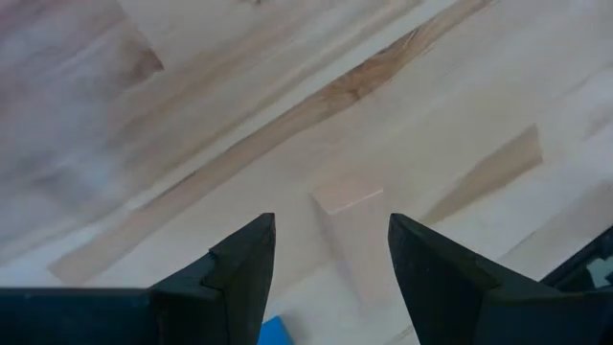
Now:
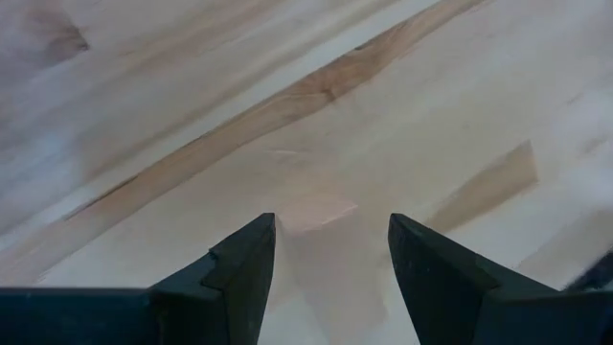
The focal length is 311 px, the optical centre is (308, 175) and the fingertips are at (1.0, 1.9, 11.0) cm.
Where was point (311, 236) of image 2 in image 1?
[342, 215]
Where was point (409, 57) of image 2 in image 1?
[425, 58]
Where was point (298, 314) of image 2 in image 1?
[332, 281]
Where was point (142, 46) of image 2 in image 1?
[203, 63]
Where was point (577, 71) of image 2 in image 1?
[579, 60]
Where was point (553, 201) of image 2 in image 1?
[558, 179]
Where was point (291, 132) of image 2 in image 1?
[325, 127]
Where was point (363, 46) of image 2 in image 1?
[385, 50]
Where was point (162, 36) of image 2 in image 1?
[218, 54]
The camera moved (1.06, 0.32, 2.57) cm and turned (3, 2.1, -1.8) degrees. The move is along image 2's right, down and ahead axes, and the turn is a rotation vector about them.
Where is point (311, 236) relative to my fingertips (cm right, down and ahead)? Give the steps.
In image 1: (342, 215)
Lens distortion: small
Corrected for the turn = (342, 215) rotated by (-3, -2.1, 1.8) degrees = (329, 232)
Parallax in x = 329 - 311 = 18 px
Pixels from centre = 329 - 308 = 21 px
Depth = (focal length * move right - pixels from centre * move ahead) / parallax = (311 * 1.06 - 21 * 2.57) / 18 = (329.66 - 53.97) / 18 = 275.69 / 18 = 15.3 cm
Right of the camera = (x - centre x) * depth / focal length = (311 - 308) * 15.3 / 311 = 0.1 cm
Down from the camera = (y - centre y) * depth / focal length = (236 - 175) * 15.3 / 311 = 3.0 cm
Offset = (right, down, depth) - fingertips = (0.1, 3.0, 15.3) - (1.0, 1.9, 11.0) = (-0.9, 1.1, 4.3) cm
If I closed now, would that point be between the fingertips? no
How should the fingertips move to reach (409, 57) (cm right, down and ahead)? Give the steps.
In image 1: (425, 58)
Lens distortion: small
Corrected for the turn = (425, 58) rotated by (-3, -2.1, 1.8) degrees = (413, 81)
Parallax in y = 81 - 57 = 24 px
Pixels from centre = 81 - 175 = -94 px
Depth = (focal length * move down - pixels from centre * move ahead) / parallax = (311 * 0.32 - (-94) * 2.57) / 24 = (99.52 - (-241.58)) / 24 = 341.1 / 24 = 14.2 cm
Right of the camera = (x - centre x) * depth / focal length = (409 - 308) * 14.2 / 311 = 4.6 cm
Down from the camera = (y - centre y) * depth / focal length = (57 - 175) * 14.2 / 311 = -5.4 cm
Offset = (right, down, depth) - fingertips = (4.6, -5.4, 14.2) - (1.0, 1.9, 11.0) = (3.6, -7.3, 3.2) cm
If I closed now, would that point be between the fingertips? no
